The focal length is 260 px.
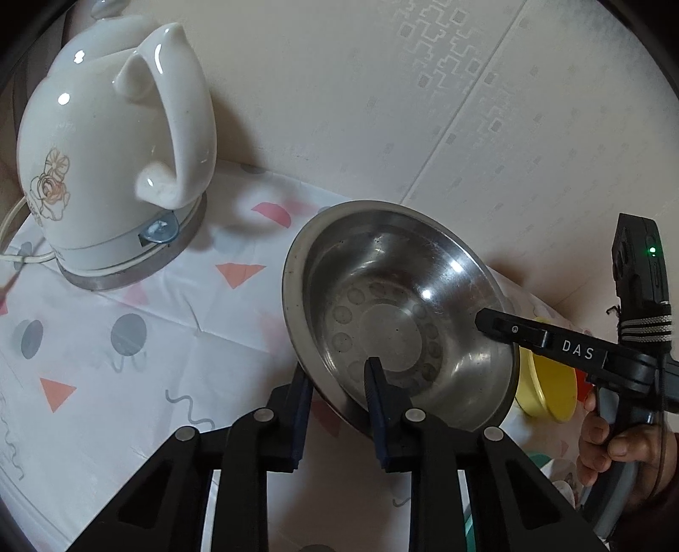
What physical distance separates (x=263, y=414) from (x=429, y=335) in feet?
0.54

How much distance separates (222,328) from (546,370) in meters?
0.33

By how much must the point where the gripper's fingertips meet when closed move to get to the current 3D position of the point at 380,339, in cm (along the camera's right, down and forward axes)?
(3.1, -0.3, 5.8)

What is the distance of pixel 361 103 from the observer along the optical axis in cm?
18.0

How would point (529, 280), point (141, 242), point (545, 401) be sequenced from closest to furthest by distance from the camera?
point (141, 242), point (545, 401), point (529, 280)

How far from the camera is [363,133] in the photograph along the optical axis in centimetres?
20.5

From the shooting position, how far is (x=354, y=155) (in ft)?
0.74

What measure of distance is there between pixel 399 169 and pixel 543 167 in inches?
6.47

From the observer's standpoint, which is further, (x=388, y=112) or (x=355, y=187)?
(x=355, y=187)

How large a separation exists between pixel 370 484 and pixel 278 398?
97mm

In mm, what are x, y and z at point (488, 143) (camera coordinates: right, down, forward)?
(144, -146, 187)

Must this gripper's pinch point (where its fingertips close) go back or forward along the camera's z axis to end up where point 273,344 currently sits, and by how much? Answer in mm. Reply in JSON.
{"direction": "forward", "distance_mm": 28}

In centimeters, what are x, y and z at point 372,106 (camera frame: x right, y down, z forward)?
(3.0, -16.4, 18.1)

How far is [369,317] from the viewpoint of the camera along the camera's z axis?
19.5 cm

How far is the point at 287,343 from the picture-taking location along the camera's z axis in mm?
162

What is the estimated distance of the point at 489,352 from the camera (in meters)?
0.17

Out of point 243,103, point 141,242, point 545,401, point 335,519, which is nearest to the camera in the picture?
point 335,519

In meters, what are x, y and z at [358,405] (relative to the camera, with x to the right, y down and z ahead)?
(0.009, 0.048, 0.106)

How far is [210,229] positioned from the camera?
0.615 feet

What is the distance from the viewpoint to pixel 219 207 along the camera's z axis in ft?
0.66

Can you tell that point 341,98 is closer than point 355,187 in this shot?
Yes

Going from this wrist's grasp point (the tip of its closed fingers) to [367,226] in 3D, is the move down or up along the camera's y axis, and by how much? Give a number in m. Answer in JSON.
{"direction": "up", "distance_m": 0.084}

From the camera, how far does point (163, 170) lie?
106 mm

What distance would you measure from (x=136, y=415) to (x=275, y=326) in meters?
0.11

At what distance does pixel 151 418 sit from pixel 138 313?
69 mm

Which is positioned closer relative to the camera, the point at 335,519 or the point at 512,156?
the point at 335,519

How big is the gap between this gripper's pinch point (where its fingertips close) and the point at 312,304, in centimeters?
4.2
